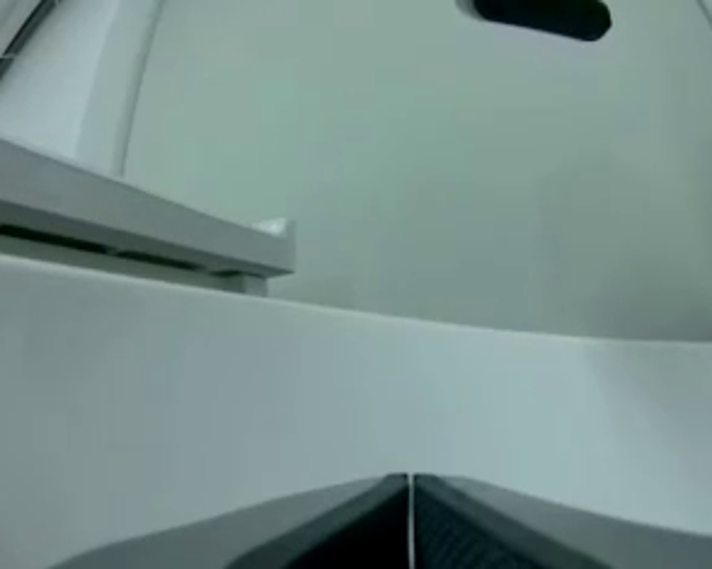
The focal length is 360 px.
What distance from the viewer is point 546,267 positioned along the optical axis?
52.4 centimetres

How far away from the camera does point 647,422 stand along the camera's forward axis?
0.283 m

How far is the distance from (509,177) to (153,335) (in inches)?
22.44

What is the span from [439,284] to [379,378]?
0.352 metres

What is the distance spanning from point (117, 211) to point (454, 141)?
538mm

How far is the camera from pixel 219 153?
2.889ft

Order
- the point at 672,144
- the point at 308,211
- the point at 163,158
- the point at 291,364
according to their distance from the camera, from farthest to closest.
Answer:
the point at 163,158
the point at 308,211
the point at 672,144
the point at 291,364

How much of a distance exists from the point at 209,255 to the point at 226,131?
24.30 inches

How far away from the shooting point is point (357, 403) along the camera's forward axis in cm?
25.6

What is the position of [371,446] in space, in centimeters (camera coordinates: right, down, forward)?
(0.9, 11.6, 24.8)

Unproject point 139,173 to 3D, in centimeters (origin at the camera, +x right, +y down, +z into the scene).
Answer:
(-65.5, -33.2, 103.2)

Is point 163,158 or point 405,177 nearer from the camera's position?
point 405,177

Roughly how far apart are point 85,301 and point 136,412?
0.057 m

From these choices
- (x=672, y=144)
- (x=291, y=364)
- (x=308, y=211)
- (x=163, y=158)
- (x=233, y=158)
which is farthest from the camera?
(x=163, y=158)

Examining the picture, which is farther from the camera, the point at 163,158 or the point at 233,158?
the point at 163,158

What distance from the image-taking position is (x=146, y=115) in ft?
3.544

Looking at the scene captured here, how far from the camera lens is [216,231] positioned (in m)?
0.404

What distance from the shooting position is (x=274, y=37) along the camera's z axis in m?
0.882

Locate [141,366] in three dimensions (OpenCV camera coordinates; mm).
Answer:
(-106, 39, 170)

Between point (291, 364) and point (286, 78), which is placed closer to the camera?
point (291, 364)

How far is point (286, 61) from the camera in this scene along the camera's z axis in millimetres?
843

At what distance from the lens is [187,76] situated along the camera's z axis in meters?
1.020

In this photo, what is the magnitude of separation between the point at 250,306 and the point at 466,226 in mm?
450
